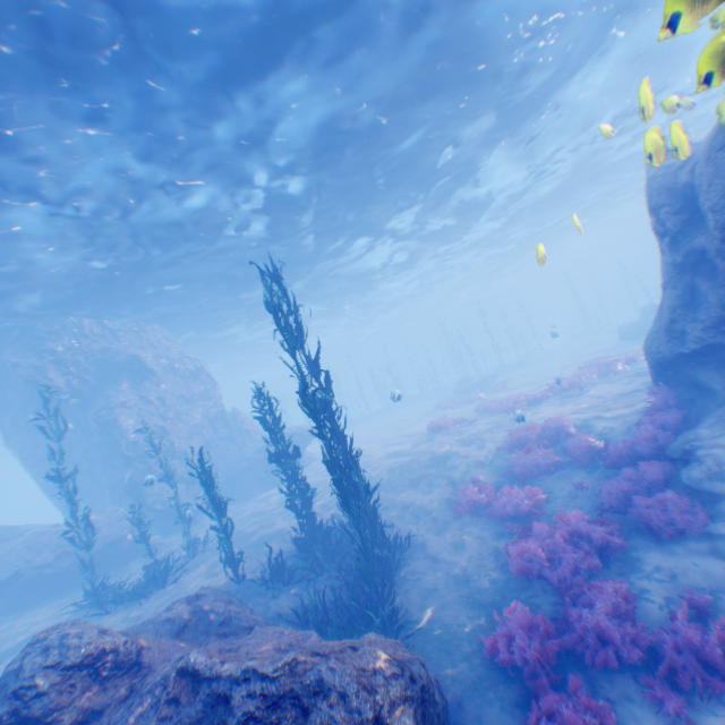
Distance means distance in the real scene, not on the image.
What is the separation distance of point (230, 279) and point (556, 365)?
25610 mm

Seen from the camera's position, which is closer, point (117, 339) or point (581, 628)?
point (581, 628)

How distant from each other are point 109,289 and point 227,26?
14.1 meters

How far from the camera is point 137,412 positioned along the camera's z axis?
64.2ft

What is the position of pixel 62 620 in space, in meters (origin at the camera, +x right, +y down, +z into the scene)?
(-10.00, 8.60, 12.09)

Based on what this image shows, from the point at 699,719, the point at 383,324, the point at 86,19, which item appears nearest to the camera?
the point at 699,719

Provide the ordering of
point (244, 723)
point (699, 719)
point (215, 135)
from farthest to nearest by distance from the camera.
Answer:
1. point (215, 135)
2. point (699, 719)
3. point (244, 723)

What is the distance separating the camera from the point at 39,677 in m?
5.00

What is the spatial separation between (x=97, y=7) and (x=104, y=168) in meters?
4.68

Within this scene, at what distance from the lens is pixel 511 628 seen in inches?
253

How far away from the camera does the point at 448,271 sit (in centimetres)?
4066

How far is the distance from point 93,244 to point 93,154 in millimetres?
4931

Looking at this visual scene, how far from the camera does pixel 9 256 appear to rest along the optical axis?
1323cm

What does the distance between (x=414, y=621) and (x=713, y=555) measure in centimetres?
575

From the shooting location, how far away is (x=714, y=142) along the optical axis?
6.89 metres

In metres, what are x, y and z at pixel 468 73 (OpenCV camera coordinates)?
(3.68, -10.07, 12.61)

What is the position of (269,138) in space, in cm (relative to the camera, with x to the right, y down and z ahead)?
(-315, -755, 1223)

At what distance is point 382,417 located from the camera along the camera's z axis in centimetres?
4009

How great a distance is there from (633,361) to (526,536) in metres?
14.7

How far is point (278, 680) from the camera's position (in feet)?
14.5

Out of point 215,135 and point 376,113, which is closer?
point 215,135

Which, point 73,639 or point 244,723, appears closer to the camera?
point 244,723

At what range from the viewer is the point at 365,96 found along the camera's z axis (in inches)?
472
